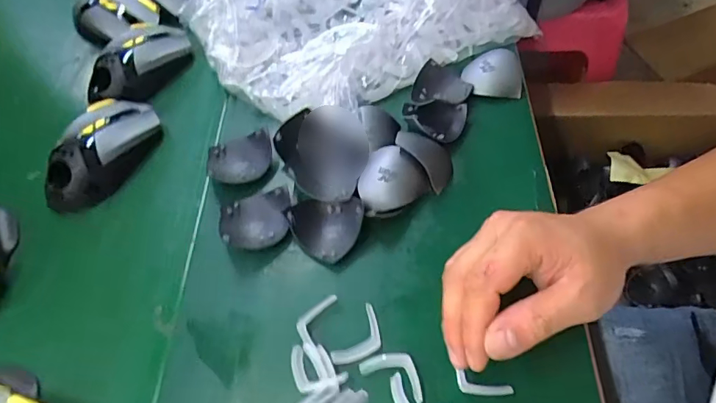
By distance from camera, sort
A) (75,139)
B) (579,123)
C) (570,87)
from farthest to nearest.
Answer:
(570,87) > (579,123) > (75,139)

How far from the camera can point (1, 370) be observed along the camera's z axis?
376 millimetres

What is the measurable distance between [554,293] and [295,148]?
24.0 cm

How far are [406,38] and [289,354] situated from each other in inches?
12.64

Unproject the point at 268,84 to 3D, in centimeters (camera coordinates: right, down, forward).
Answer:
(-8.3, -11.1, 46.4)

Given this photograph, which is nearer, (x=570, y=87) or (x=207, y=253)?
(x=207, y=253)

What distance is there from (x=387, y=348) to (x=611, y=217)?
0.183m

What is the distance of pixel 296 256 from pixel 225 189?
86 mm

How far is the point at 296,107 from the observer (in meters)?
0.465

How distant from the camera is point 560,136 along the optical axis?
0.821 m

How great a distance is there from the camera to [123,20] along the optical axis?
1.776 ft

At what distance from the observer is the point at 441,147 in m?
0.417

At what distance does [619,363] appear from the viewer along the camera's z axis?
43.2cm

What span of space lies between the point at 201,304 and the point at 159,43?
0.286m

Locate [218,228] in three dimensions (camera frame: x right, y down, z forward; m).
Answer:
(-0.111, 0.022, 0.404)

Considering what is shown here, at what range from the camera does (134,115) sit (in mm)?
479

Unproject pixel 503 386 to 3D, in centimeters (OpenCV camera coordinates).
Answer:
(9.9, 12.5, 31.9)

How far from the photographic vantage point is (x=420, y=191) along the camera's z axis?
404mm

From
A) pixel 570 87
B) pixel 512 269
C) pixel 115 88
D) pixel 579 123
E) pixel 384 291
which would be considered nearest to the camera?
pixel 512 269

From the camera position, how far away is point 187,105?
506 millimetres

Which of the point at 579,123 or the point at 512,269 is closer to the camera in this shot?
the point at 512,269

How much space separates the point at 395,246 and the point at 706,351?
321mm

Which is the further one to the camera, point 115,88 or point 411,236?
point 115,88
